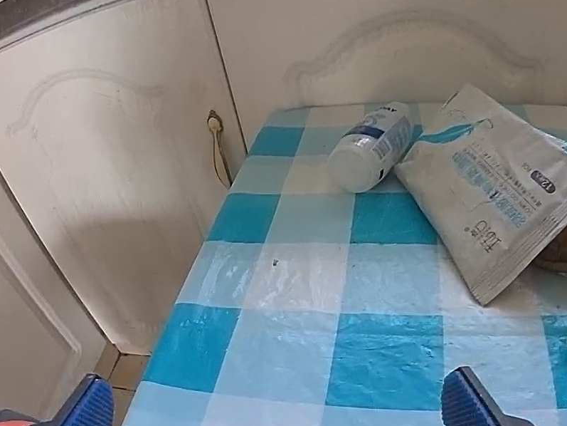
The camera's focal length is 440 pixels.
Is it true or false that the white pouch lies on the side of the small white bottle @ (369, 148) opposite the right?
a) true
b) false
b)

With x counting up from the image's left edge, would assigning the white pouch's x to the small white bottle @ (369, 148) by mistake give an x that is too large or too small?
a) too small
b) too large
b)

